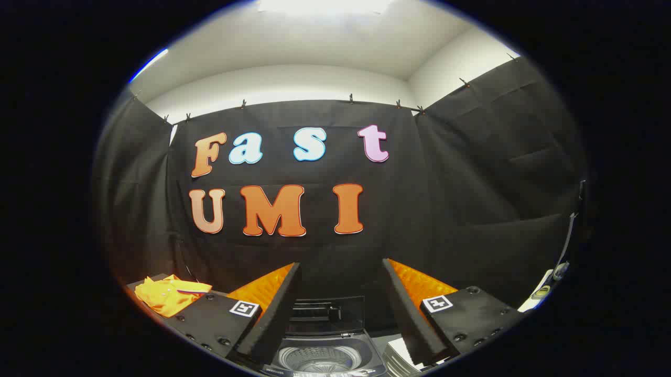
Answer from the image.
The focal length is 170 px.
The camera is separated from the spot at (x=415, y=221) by 95.1 cm.
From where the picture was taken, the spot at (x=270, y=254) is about 83.1 cm away.
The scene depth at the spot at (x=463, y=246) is 75.7 cm.
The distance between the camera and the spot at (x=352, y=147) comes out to 96.9 cm.
